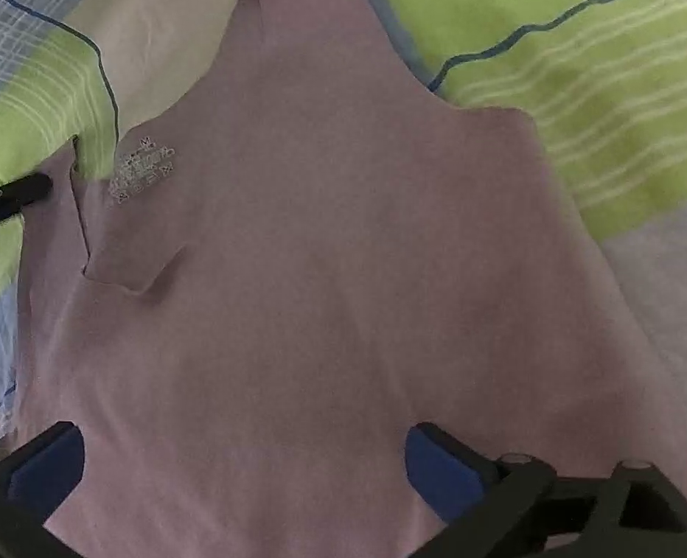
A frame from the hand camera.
<question>distance camera the point at (x=499, y=185)
(Unit: centimeters) Roughly is fine.</question>
<answer>15 centimeters</answer>
<question>How far away from the viewer does the point at (x=268, y=105) sit? (Unit: centimeters) Roughly is fine.</question>
<answer>21 centimeters</answer>
<question>Depth estimate for the point at (x=214, y=4), please. (Unit: centimeters) Roughly is fine.</question>
<answer>24 centimeters</answer>
<question>Compute the depth of the point at (x=513, y=357) in camera coordinates. (Unit: centimeters) Roughly is fine.</question>
<answer>14 centimeters</answer>
<question>What depth would a depth sensor at the camera report for the point at (x=678, y=295)? (Unit: centimeters) Roughly is fine.</question>
<answer>12 centimeters</answer>
<question>The point at (x=150, y=484): more than 30 centimeters from the lens or not? Reply YES or NO.</question>
<answer>NO</answer>
